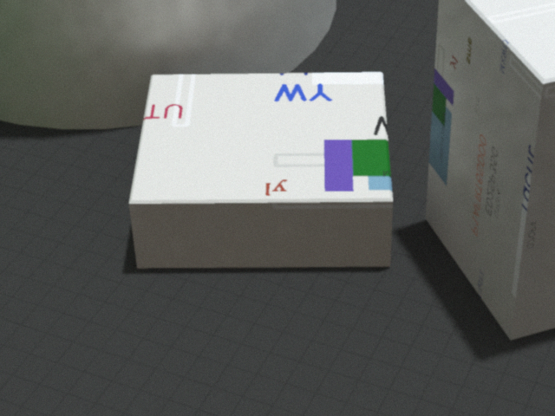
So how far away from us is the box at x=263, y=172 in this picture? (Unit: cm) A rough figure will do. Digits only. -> 41
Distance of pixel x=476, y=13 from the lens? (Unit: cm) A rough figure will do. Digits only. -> 36
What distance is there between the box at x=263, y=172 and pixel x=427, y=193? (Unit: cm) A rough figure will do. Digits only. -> 6
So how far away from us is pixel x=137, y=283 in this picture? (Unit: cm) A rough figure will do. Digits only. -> 42
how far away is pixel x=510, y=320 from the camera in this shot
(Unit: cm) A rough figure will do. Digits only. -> 39
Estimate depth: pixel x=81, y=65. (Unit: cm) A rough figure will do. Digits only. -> 47
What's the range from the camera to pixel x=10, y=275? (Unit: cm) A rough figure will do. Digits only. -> 42
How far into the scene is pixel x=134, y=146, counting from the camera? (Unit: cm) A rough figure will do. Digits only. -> 48
